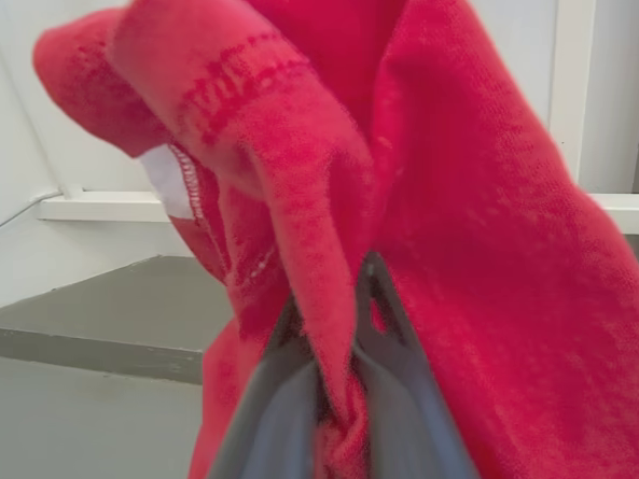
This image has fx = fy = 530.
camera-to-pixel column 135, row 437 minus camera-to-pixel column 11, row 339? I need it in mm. -173 mm
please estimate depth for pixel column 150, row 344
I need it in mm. 842 mm
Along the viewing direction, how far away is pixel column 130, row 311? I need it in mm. 930 mm
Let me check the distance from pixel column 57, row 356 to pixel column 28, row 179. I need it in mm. 318 mm
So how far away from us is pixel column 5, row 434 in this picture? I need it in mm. 818 mm
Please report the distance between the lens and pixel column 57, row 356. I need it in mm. 930 mm
